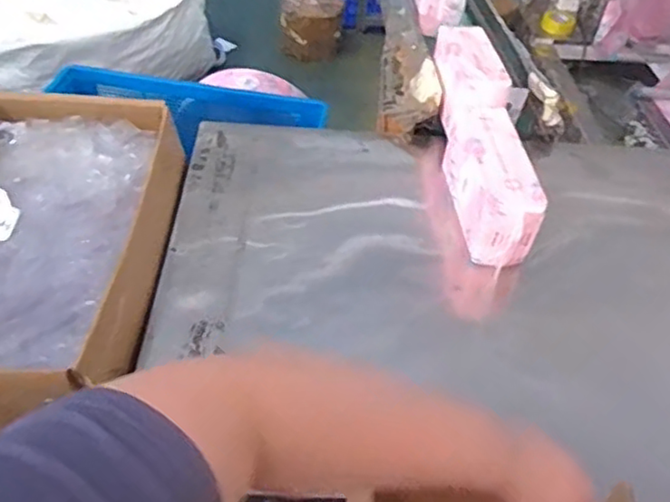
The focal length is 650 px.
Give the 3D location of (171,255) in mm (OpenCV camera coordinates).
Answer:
(-256, 6, 1016)

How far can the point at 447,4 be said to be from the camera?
1.57m

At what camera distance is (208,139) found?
3.990 ft

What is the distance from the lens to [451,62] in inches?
48.10

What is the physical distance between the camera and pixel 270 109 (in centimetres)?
197.2

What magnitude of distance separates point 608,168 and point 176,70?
1984mm

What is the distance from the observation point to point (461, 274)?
109.0cm

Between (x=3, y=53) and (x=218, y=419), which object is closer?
(x=218, y=419)

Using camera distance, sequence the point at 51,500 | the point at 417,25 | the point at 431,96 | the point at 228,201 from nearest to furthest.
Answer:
the point at 51,500, the point at 228,201, the point at 431,96, the point at 417,25

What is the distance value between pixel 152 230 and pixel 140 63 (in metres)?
1.79

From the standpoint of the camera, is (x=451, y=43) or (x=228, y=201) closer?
(x=228, y=201)

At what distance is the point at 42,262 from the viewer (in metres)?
1.00

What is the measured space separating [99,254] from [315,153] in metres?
0.44

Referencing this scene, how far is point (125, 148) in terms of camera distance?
1098 mm

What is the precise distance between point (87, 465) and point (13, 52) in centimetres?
237.6

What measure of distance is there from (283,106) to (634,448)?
1.35 m

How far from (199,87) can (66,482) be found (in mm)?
1906

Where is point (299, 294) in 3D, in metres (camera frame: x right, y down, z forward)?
(-0.056, 0.066, 1.006)

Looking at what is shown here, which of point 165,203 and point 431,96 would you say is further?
point 431,96

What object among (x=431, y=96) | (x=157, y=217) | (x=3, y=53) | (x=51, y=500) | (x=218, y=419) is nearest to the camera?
(x=51, y=500)

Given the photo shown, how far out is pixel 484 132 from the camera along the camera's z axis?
42.95 inches

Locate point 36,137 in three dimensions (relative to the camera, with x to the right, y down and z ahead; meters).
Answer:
(-0.514, -0.197, 1.102)

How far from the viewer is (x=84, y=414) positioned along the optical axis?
321 millimetres
